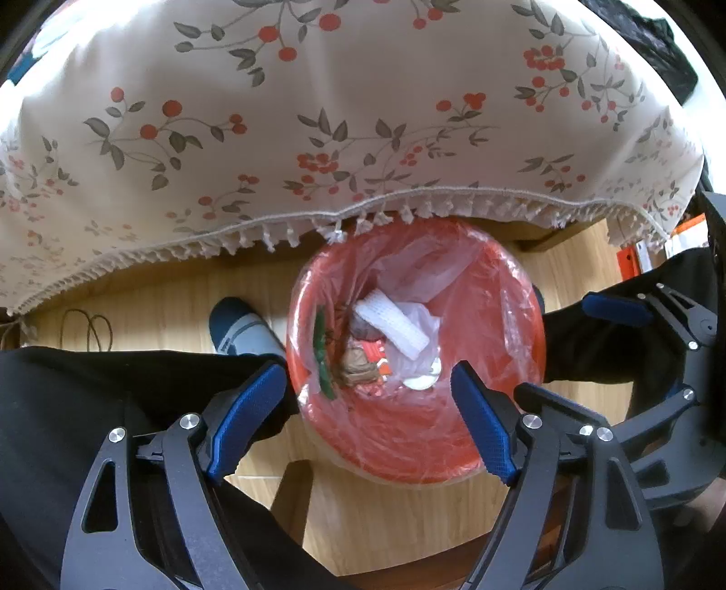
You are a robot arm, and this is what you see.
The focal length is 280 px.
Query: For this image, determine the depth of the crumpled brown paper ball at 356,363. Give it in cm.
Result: around 49.2 cm
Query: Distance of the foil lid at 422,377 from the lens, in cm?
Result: around 51.0 cm
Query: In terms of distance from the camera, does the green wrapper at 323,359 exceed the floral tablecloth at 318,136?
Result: yep
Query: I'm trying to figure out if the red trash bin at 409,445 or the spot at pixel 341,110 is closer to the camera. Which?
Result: the spot at pixel 341,110
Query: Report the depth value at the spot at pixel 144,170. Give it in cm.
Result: around 13.0 cm
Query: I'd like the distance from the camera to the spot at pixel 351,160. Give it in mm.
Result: around 176 mm
